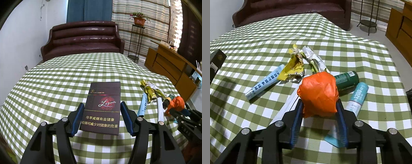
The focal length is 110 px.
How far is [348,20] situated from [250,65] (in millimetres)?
1547

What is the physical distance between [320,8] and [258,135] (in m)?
1.666

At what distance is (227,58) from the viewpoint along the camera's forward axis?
25.4cm

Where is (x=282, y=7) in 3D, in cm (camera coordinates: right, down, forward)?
(-47.9, -117.2, 151.1)

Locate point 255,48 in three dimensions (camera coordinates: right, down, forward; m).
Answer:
(-0.147, -0.084, 0.262)

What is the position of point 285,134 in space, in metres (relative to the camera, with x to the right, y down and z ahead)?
(-0.017, 0.035, 0.070)

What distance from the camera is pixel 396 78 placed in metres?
0.159

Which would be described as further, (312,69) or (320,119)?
(312,69)

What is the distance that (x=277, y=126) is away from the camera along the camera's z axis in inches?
2.88

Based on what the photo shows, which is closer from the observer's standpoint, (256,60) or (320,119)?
(320,119)

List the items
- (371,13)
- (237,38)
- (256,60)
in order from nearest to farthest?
(256,60) < (237,38) < (371,13)

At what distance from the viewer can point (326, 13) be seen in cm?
131.7

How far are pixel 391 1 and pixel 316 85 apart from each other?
6.303 ft

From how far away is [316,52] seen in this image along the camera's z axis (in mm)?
223

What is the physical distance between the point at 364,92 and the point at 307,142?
9.2 cm

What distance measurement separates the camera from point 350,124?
0.076 m

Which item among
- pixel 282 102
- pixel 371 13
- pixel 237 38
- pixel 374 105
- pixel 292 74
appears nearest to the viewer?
pixel 374 105

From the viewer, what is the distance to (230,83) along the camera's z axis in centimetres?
19.0

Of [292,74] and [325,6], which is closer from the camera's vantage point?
[292,74]

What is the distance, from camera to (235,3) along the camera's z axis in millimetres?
1513

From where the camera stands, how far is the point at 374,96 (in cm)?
14.3

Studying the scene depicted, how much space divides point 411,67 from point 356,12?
4.287 feet

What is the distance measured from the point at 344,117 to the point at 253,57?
235 mm
